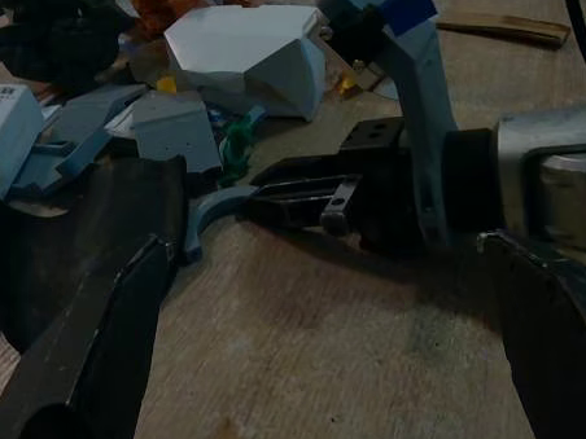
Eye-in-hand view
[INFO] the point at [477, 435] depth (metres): 0.19
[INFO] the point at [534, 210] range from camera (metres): 0.22
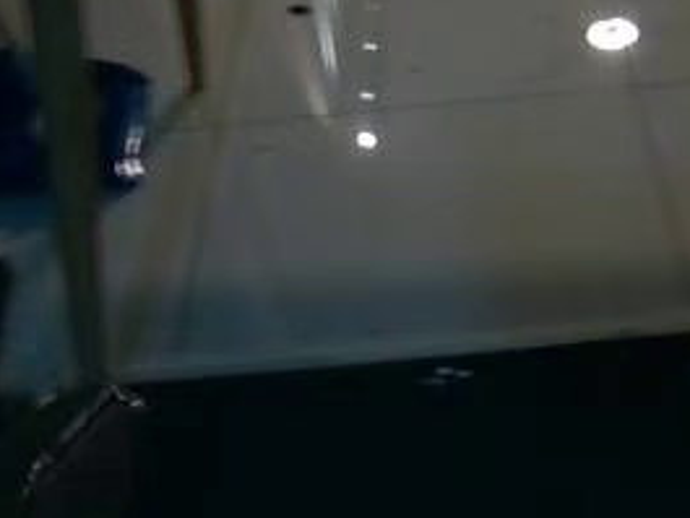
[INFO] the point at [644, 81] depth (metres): 1.39
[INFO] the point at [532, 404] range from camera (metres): 1.03
